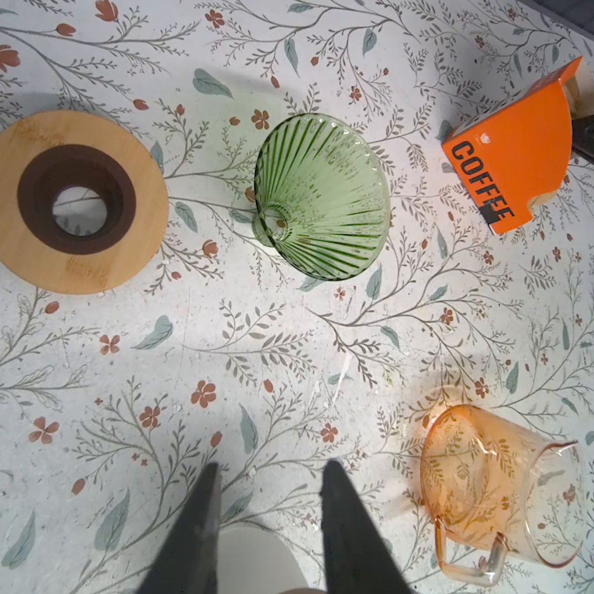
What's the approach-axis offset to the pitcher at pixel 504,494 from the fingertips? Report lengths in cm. 12.1 cm
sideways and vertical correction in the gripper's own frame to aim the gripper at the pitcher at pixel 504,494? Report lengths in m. right by 0.176 m, down by 0.183 m
